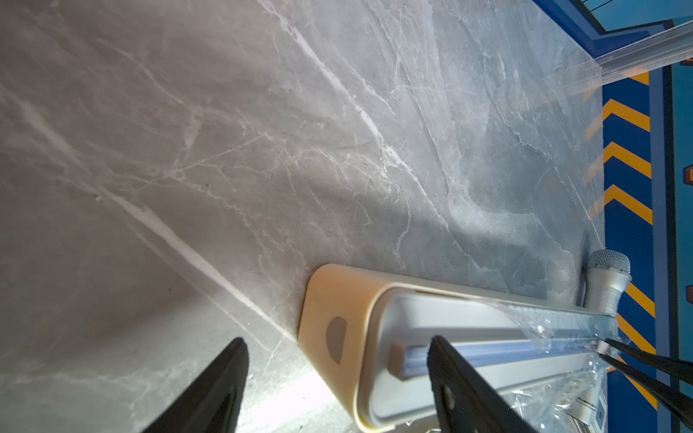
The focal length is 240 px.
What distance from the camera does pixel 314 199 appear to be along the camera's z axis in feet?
0.47

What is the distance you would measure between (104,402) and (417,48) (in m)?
0.27

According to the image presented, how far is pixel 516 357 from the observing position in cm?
14.9

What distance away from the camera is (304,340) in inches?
5.14

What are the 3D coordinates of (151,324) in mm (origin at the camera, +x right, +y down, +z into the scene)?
(-81, 45, 104)

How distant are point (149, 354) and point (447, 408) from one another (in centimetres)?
12.0

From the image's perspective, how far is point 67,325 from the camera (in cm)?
9.1

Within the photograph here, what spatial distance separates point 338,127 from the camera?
15.4 cm

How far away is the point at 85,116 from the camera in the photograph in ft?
0.31

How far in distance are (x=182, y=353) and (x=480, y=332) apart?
14.9 cm

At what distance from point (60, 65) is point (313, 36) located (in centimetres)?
11.5

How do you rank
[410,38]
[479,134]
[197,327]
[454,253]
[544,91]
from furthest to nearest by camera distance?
1. [544,91]
2. [479,134]
3. [454,253]
4. [410,38]
5. [197,327]

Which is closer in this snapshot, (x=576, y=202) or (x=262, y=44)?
(x=262, y=44)

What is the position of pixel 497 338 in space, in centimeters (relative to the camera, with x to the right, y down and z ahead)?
(9.0, 6.7, 13.8)

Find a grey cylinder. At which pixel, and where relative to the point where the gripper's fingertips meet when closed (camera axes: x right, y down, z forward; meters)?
(607, 281), offset (0.392, 0.044, 0.258)

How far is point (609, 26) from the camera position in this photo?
0.41 metres

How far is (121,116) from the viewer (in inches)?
3.93

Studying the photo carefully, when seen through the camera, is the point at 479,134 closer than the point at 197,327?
No
